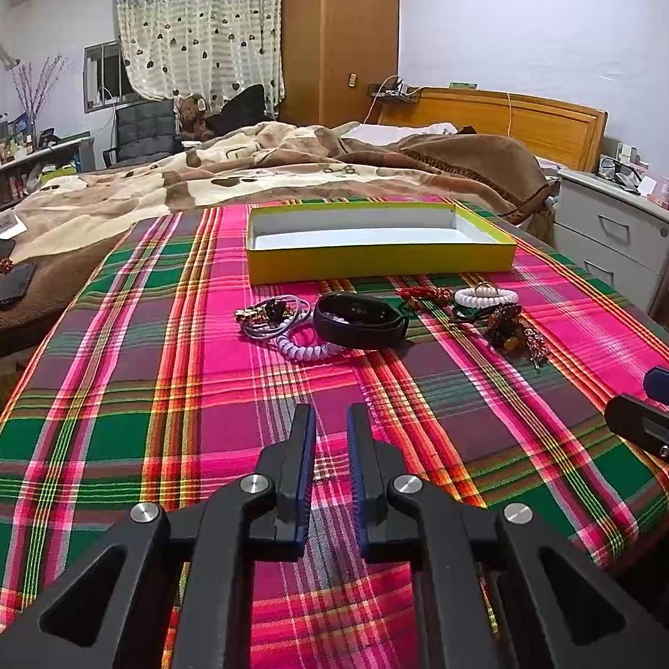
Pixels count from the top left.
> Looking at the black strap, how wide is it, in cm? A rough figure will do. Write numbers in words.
six centimetres
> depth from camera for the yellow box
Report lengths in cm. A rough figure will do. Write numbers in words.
forty-five centimetres
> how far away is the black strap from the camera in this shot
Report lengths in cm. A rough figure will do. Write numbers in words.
twenty-three centimetres
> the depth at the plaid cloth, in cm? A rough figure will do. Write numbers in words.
nineteen centimetres
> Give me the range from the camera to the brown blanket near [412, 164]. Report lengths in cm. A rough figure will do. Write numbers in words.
one hundred eleven centimetres
